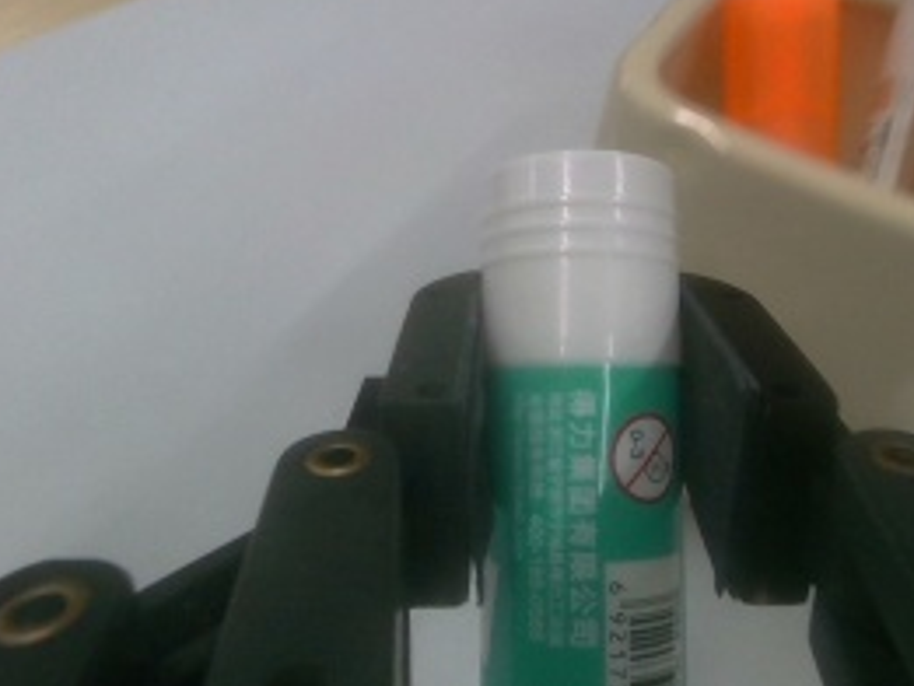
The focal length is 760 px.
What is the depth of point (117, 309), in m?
0.223
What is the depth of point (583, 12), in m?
0.370
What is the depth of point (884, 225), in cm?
11.2
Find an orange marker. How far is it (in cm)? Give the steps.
Location: (782, 57)
Edges: (723, 68), (842, 68)
Span in the image = 842 - 723 = 119 px
True span ~ 2.6 cm
Depth = focal length * true span / span in the image = 760 * 2.6 / 119 = 16.6 cm
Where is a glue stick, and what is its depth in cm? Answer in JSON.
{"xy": [583, 393], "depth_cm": 7.9}
